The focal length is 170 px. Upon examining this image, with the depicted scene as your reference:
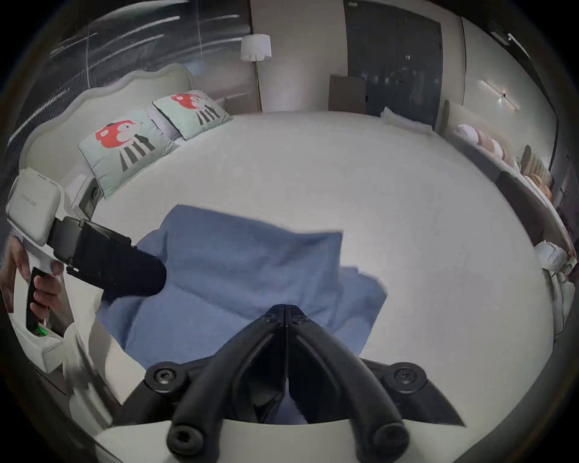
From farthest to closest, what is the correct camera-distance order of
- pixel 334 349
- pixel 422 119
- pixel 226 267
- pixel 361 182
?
pixel 422 119 → pixel 361 182 → pixel 226 267 → pixel 334 349

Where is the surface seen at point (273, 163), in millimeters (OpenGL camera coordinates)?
(-35, 155, -365)

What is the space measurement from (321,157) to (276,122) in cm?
53.7

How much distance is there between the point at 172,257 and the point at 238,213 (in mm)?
115

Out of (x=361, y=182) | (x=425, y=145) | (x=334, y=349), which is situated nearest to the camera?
(x=334, y=349)

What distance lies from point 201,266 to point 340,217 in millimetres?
189

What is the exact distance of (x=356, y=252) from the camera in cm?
18.7

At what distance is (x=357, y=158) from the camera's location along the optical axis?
37.1 centimetres

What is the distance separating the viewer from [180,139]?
79.5 cm

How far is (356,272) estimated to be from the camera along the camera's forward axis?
0.552ft

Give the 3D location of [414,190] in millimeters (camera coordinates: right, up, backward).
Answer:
(245, 83, -273)

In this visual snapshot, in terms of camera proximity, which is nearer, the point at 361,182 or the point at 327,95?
the point at 361,182

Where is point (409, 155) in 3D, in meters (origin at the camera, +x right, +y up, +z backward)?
(0.364, 0.235, -0.404)

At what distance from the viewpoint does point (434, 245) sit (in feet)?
0.593

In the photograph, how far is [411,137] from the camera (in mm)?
569

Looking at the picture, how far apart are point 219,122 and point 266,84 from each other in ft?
6.208

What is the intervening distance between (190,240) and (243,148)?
14.82 inches

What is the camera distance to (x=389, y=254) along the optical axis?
0.181m

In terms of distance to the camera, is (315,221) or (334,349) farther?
(315,221)

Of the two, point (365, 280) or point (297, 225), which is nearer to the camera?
point (365, 280)

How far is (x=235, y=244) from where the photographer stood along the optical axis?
0.198m

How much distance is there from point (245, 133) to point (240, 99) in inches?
74.55

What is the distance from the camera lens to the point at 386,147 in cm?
43.5
